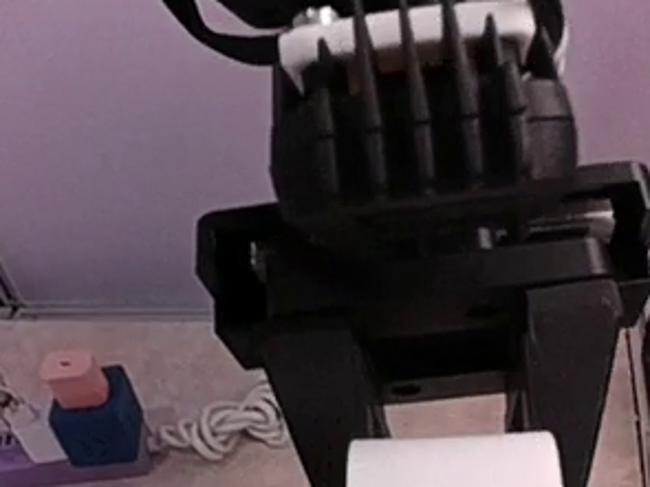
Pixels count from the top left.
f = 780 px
Prompt: Farther one, point (585, 430) or point (150, 327)? Tell me briefly.
Response: I think point (150, 327).

Prompt: Point (172, 36) is how far from the camera? In inches, please. No need to be exact. Tell me briefly.
Response: I'd estimate 27 in.

Prompt: Point (139, 199) — depth? In inches, please. No need to be exact. Tell me briefly.
Response: The depth is 32 in.

Prompt: Checking: how far is point (408, 177) from my camera right now? In inches, please. No need to be exact. Tell me briefly.
Response: Somewhere near 5 in.

Prompt: How far is point (512, 470) from where the picture was taken? In inches, please. No need to be exact. Tell me briefly.
Response: Close to 4 in.

Prompt: How far apart are point (139, 199) and point (150, 327) in real space, point to point? In inches, please. No need to be exact. Tell me briefly.
Response: 5 in

Prompt: How far are point (585, 430) and point (512, 470) from each other? In inches, please. No need to be exact. Tell me briefly.
Response: My estimate is 2 in.

